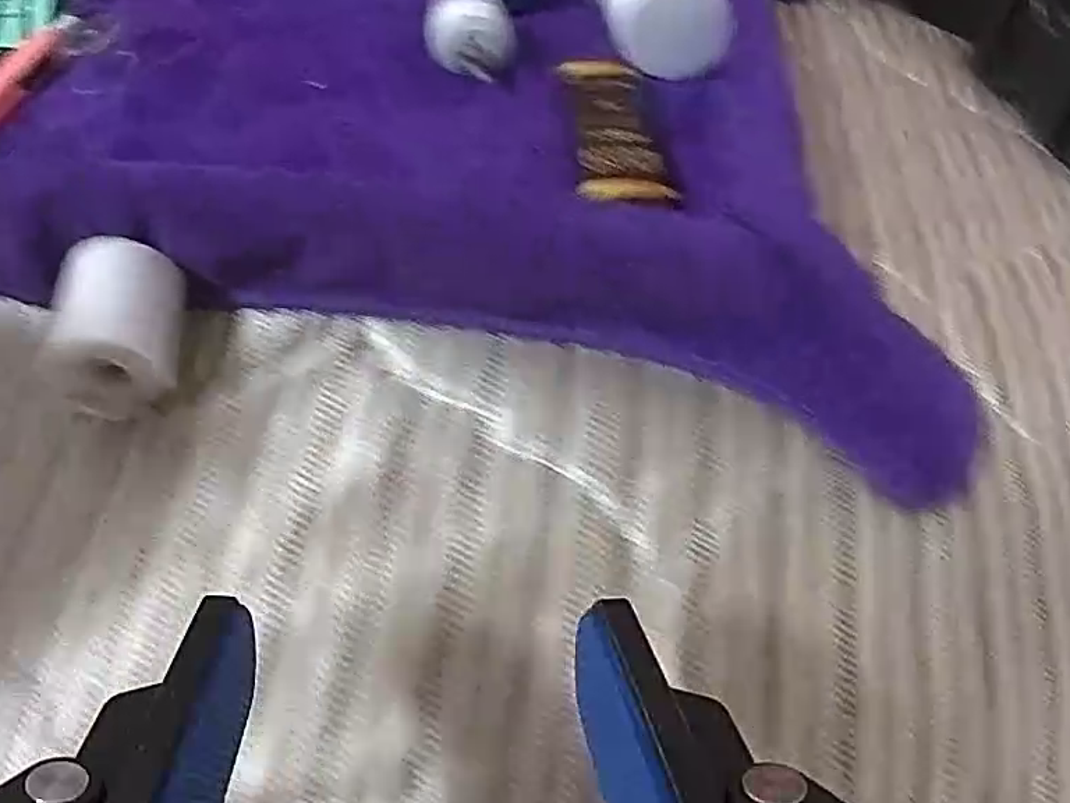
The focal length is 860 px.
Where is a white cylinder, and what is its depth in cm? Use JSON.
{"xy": [114, 312], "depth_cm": 17.8}
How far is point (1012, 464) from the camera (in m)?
0.16
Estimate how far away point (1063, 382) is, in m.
0.17
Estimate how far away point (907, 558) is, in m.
0.15
